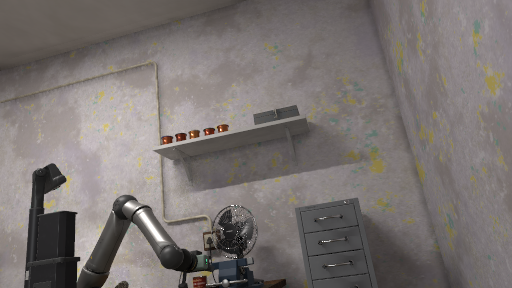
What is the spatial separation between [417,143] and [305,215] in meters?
0.712

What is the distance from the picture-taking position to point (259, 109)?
86.63 inches

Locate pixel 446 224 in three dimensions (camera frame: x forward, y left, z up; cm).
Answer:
(156.2, -85.2, -36.0)

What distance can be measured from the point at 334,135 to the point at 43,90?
86.15 inches

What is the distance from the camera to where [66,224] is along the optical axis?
1.272 m

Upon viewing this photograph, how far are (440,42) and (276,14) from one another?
53.84 inches

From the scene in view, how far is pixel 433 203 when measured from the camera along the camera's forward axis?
170.0 cm

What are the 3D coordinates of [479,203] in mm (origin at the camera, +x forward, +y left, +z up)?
(1157, -740, -197)

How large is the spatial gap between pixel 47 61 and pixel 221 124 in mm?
1601

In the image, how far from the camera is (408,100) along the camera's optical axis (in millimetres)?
1770

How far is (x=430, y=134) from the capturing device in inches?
60.10

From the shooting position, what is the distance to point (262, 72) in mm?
2269

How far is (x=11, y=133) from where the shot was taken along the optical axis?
103.63 inches

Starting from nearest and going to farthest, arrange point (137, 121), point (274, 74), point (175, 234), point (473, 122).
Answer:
point (473, 122)
point (175, 234)
point (274, 74)
point (137, 121)

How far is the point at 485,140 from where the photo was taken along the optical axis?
102.3 cm

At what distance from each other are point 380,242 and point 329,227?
0.481m

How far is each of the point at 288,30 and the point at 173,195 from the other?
4.274 feet

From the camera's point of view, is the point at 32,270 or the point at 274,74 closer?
the point at 32,270

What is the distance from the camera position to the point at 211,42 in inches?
95.65

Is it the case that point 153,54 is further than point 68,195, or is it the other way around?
point 153,54

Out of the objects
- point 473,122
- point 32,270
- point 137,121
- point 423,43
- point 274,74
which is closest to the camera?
point 473,122

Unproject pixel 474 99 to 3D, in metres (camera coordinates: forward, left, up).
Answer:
(1.039, -0.650, 0.132)

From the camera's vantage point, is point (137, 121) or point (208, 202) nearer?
point (208, 202)
